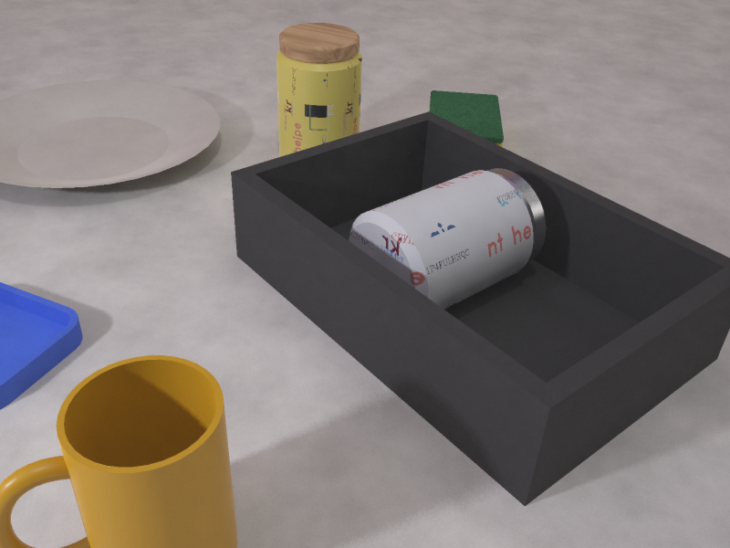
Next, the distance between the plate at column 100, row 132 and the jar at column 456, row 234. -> 0.441 m
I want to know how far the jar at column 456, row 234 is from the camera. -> 0.486 m
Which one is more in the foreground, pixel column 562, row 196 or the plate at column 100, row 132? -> Pixel column 562, row 196
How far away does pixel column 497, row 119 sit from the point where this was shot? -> 0.731 m
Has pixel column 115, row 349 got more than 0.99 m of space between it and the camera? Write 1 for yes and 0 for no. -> 0
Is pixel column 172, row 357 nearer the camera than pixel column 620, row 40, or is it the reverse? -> Pixel column 172, row 357
